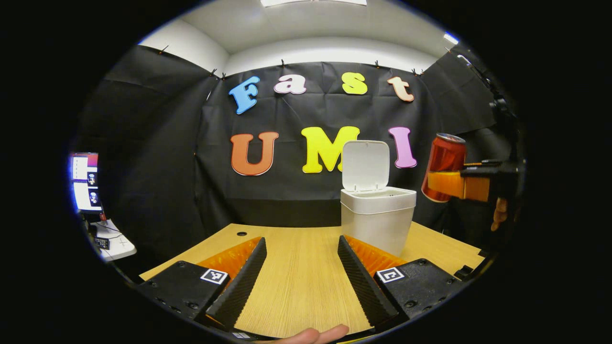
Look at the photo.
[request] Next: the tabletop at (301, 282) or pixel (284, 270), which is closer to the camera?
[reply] The tabletop at (301, 282)
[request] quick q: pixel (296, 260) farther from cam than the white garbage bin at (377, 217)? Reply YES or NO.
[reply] YES
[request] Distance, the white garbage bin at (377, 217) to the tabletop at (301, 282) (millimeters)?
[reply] About 279 millimeters
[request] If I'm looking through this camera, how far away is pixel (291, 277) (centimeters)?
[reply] About 33.9 centimeters
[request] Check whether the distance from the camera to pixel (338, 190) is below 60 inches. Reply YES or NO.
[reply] YES
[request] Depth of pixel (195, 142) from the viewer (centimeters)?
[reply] About 75.9 centimeters
